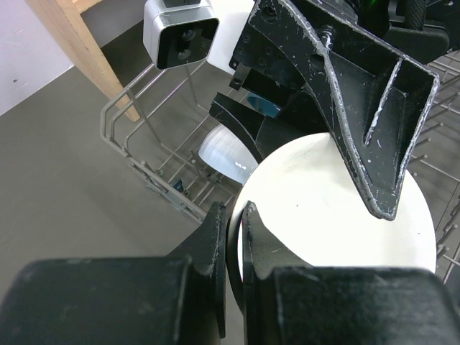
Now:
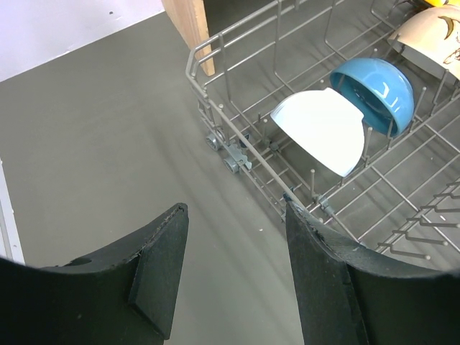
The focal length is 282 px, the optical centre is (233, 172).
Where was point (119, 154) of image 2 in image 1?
[59, 226]
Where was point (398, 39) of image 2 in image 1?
hidden
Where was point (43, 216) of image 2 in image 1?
out of view
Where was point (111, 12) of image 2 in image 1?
[15, 80]
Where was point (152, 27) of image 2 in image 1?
[65, 85]
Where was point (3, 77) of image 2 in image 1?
out of view
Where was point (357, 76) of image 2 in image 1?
hidden
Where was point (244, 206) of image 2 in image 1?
hidden
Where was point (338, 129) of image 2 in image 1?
hidden
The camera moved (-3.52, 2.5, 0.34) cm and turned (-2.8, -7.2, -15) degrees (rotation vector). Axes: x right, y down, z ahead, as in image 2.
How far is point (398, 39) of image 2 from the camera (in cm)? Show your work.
Match in image 1: hidden, so can't triangulate
Depth by eye: about 36.4 cm
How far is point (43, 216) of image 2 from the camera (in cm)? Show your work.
Match in image 1: out of view, so can't triangulate
Depth by eye: about 41.9 cm
